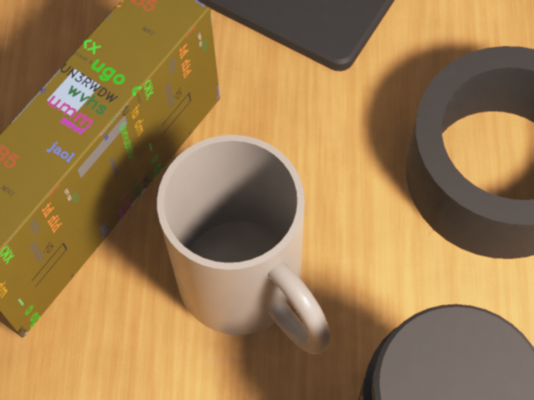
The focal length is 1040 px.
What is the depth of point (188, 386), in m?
0.53
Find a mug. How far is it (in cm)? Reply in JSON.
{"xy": [239, 223], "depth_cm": 55.8}
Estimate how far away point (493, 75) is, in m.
0.55
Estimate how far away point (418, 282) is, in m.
0.55
